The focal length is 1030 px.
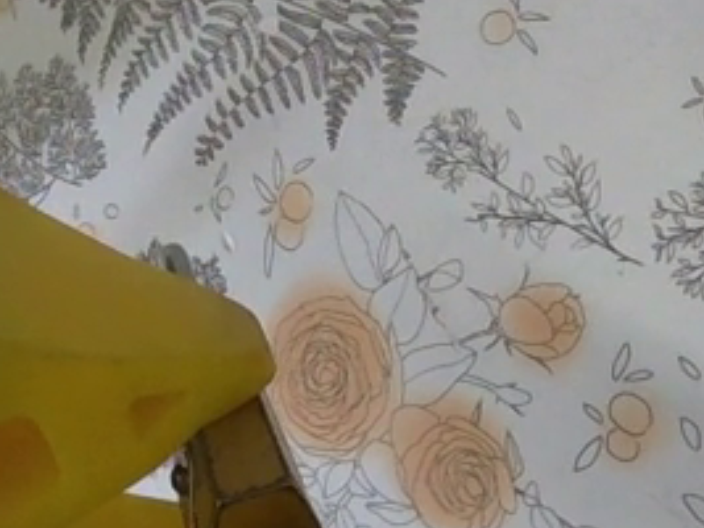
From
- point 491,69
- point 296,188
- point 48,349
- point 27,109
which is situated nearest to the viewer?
point 48,349

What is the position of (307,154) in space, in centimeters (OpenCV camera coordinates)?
(-1.2, -2.8, 25.9)

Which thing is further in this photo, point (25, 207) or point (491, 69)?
point (491, 69)

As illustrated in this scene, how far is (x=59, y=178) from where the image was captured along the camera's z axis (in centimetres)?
31.7

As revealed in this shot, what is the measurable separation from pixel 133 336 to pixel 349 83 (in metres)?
0.17

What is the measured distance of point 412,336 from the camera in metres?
0.24

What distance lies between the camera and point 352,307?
0.813 ft

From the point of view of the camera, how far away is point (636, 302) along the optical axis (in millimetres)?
207

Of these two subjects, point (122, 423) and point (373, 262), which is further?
point (373, 262)

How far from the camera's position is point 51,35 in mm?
324

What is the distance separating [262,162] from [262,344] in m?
0.17

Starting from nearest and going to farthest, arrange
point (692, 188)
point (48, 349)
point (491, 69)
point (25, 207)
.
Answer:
1. point (48, 349)
2. point (25, 207)
3. point (692, 188)
4. point (491, 69)

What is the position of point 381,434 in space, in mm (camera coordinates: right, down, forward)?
(6, 39, 241)

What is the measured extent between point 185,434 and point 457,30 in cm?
15.7

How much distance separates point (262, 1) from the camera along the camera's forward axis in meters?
0.27

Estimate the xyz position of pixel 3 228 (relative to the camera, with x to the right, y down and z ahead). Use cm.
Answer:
(-3.6, -0.4, 10.4)

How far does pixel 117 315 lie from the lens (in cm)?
9.9

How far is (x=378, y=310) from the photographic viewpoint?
0.799 ft

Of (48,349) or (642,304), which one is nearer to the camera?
(48,349)

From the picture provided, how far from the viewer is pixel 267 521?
0.313 feet

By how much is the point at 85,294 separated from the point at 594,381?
0.446ft

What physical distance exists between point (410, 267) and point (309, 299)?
30 millimetres

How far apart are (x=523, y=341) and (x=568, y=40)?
0.06m
